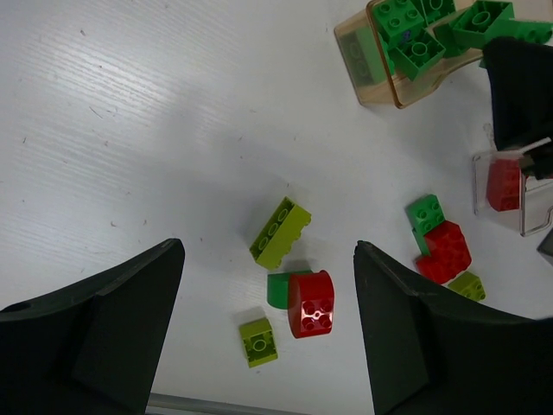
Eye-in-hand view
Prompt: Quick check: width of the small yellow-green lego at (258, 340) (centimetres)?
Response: about 3.1 centimetres

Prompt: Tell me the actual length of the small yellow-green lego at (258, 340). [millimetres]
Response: about 45 millimetres

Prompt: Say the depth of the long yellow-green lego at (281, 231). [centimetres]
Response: about 30.0 centimetres

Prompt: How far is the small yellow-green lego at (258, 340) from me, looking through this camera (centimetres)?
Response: about 33.7 centimetres

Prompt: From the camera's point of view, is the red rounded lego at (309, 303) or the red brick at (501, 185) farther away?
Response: the red brick

